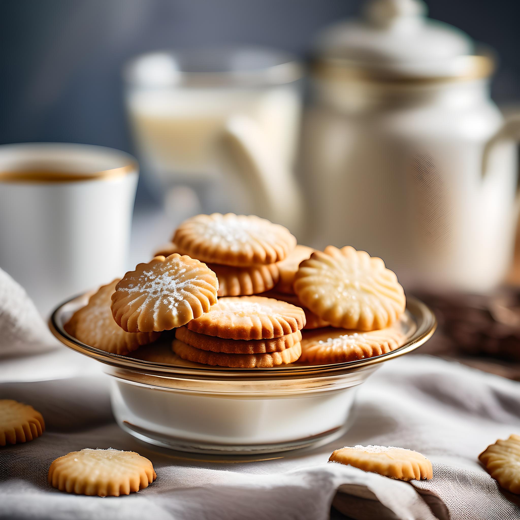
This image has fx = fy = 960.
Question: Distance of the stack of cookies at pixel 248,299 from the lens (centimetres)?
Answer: 46.0

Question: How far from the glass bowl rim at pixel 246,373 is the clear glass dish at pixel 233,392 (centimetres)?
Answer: 1.7

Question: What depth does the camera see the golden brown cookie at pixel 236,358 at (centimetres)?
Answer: 42.5

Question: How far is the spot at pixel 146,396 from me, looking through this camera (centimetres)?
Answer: 45.7

